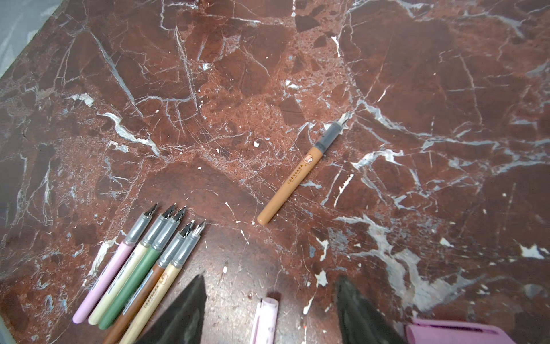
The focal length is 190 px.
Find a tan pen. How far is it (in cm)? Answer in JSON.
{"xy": [314, 155], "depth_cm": 17.3}
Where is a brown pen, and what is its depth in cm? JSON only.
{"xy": [119, 327], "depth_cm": 17.2}
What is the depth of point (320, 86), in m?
0.20
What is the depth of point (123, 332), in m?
0.17
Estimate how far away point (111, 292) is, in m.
0.18
